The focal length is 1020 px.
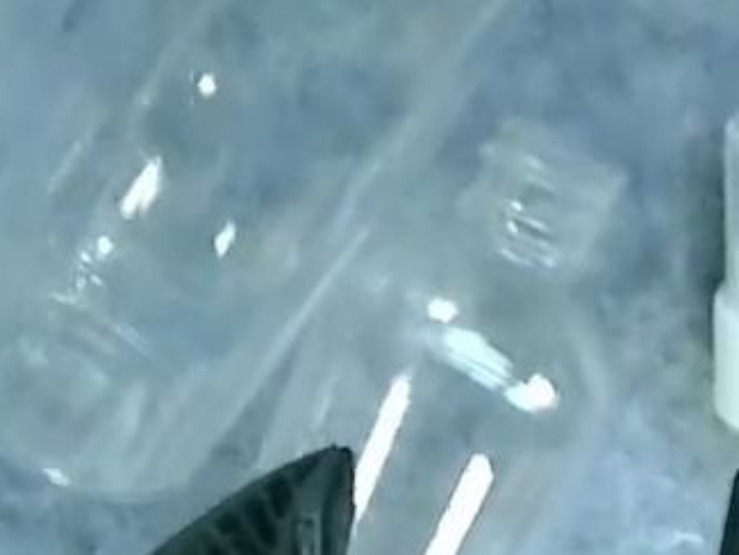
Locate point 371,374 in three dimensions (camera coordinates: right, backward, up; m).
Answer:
(0.000, -0.149, -0.014)

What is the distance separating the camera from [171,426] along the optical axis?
0.155 meters

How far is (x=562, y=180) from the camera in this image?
136 millimetres

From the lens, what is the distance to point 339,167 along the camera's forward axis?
0.139 m

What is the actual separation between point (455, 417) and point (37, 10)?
79mm

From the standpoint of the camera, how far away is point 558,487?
153 millimetres

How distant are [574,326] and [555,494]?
0.028 meters

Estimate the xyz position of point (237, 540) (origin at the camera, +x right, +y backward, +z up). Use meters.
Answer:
(-0.014, -0.109, -0.028)

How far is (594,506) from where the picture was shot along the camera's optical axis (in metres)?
0.153

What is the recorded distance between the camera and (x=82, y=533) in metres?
0.164

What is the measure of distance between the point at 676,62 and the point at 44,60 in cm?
8.2

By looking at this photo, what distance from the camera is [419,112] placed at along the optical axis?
5.31 inches

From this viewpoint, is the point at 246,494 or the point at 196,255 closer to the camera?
the point at 246,494

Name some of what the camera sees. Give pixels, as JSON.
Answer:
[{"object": "clear bottles", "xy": [228, 128]}]

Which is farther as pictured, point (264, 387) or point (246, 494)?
point (264, 387)

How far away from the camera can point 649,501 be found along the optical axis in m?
0.152

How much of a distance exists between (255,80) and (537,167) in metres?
0.039
